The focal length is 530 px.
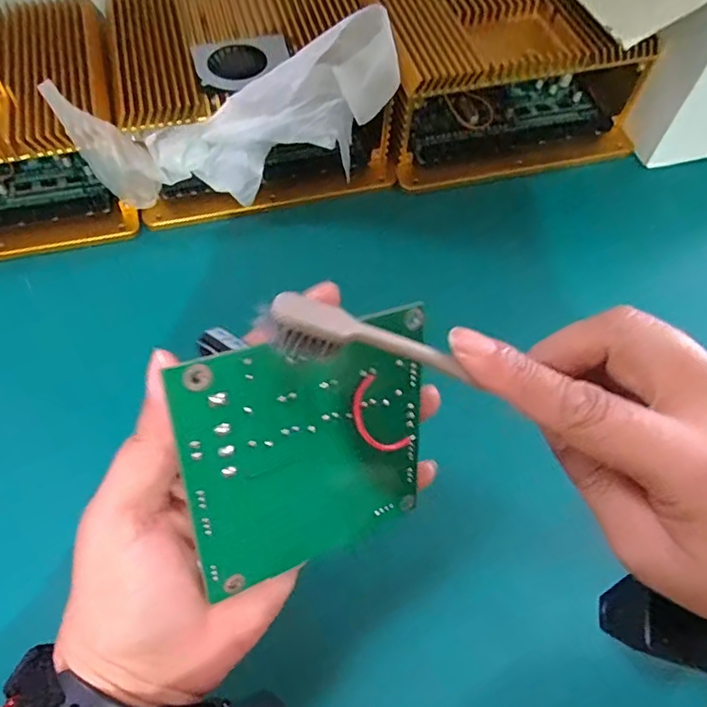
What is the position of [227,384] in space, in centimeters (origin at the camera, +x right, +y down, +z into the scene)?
(-3.8, 1.0, 15.4)

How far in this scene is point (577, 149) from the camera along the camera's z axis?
44.9 centimetres

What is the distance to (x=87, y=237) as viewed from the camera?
14.77 inches

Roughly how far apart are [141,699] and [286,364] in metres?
0.12

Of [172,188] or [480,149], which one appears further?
[480,149]

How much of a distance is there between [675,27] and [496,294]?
0.22 metres

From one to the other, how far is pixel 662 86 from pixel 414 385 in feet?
1.14

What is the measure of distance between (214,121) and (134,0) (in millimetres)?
135

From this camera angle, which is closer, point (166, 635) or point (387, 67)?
point (166, 635)

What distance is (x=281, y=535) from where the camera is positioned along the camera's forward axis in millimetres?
188

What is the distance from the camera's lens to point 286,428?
0.565 feet

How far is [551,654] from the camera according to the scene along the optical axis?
26.5cm

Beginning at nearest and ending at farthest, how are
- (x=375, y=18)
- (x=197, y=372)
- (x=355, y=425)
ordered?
(x=197, y=372), (x=355, y=425), (x=375, y=18)

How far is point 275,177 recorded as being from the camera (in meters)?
0.40

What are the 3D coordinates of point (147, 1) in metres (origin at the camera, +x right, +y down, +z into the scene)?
(-0.151, -0.251, 0.414)

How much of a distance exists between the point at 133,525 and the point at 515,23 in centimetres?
43.6

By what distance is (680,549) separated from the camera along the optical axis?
16.7cm

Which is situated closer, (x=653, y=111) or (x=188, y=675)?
(x=188, y=675)

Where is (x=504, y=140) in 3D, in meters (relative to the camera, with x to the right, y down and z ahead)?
(0.110, -0.153, 0.429)

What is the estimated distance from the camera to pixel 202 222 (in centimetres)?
38.8

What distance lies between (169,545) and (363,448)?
2.99 inches

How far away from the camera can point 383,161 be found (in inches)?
16.83

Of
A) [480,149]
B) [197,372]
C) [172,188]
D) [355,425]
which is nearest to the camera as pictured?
[197,372]
